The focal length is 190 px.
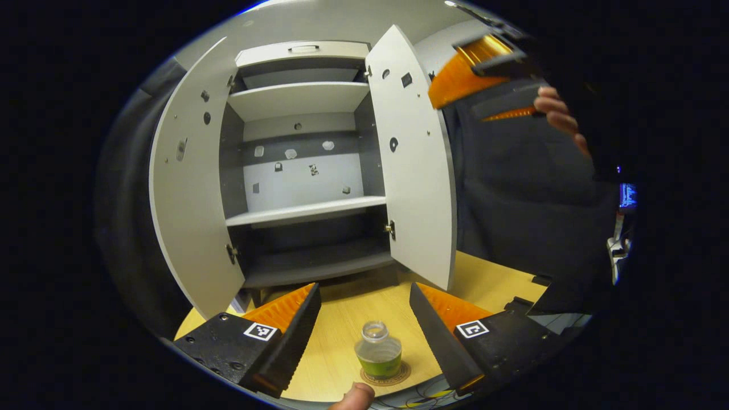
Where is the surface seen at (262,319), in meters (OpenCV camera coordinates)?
(-0.060, 0.075, 0.076)

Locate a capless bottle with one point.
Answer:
[378, 357]

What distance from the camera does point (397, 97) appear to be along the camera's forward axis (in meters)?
0.341

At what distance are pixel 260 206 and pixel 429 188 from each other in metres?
0.613

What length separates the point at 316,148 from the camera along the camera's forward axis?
68.1 centimetres

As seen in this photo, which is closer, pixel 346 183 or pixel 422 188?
pixel 422 188

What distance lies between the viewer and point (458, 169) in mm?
964

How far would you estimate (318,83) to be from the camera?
43.4 cm

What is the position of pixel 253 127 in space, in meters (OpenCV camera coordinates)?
(-0.453, -0.372, 0.576)

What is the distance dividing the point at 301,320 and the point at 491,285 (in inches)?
22.39

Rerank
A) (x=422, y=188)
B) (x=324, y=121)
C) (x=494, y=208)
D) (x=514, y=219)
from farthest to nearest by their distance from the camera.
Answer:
(x=494, y=208), (x=514, y=219), (x=324, y=121), (x=422, y=188)

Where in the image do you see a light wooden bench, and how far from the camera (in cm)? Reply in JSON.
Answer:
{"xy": [347, 310], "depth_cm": 42.9}

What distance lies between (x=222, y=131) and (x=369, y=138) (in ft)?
1.577

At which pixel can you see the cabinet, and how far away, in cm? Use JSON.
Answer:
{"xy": [307, 171], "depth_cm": 68.0}

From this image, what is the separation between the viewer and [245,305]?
39.4 cm

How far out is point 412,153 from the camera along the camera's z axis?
0.343 meters

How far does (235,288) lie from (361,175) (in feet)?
2.094

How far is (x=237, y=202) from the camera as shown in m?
0.510

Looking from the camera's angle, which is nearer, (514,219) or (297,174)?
(297,174)

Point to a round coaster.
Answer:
(394, 380)

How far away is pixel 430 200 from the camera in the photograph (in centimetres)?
31.4
